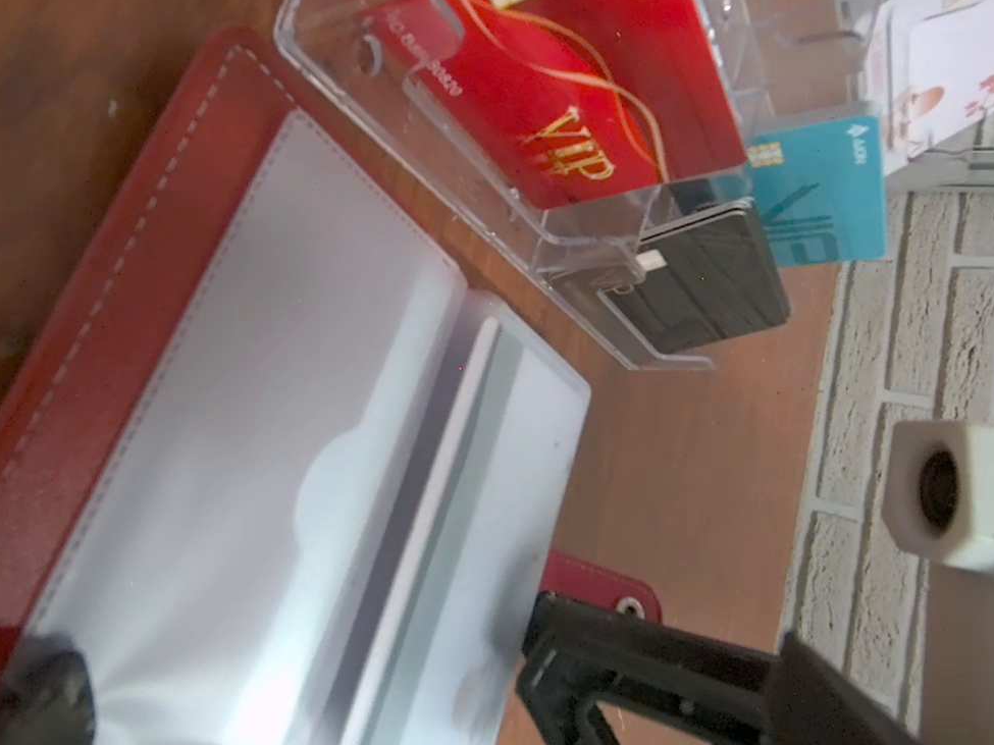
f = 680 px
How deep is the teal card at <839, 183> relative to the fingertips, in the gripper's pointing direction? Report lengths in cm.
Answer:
about 12.5cm
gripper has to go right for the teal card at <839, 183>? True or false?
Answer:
true
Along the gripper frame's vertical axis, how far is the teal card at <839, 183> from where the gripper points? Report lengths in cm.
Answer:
2.5cm up
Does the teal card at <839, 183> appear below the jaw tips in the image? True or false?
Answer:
false
